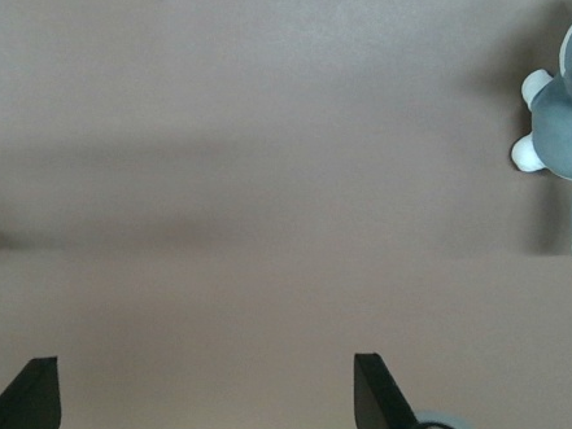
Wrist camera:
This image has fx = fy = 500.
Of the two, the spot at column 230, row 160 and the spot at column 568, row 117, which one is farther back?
spot at column 230, row 160
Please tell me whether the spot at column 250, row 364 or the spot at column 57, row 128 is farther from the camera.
spot at column 250, row 364
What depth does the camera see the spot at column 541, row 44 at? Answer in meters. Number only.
0.558
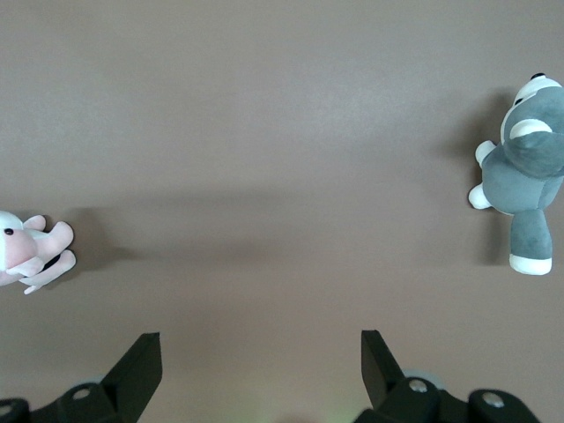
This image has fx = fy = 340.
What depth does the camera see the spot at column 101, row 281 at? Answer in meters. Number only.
0.648
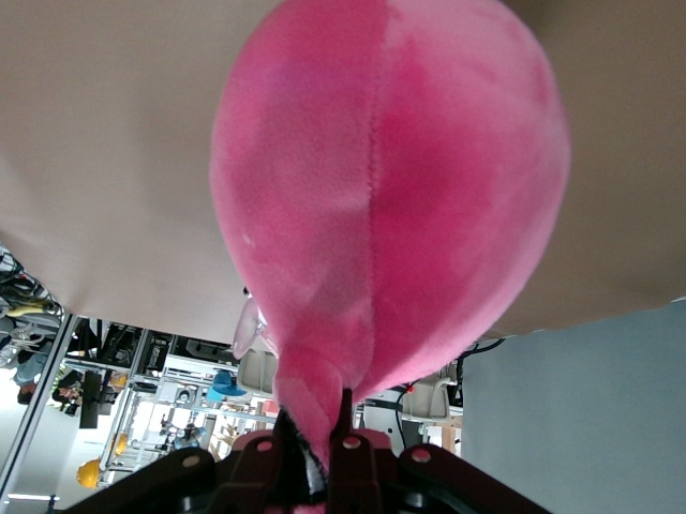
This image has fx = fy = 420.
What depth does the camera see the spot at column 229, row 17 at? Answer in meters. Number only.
0.328
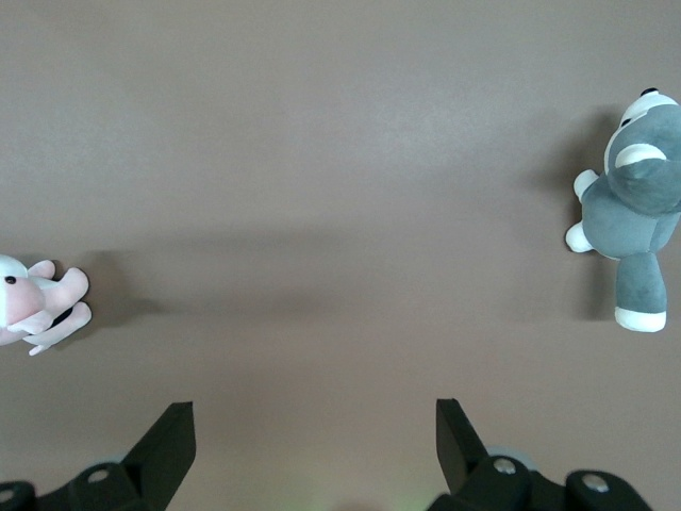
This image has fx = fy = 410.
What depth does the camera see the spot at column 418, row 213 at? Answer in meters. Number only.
0.582
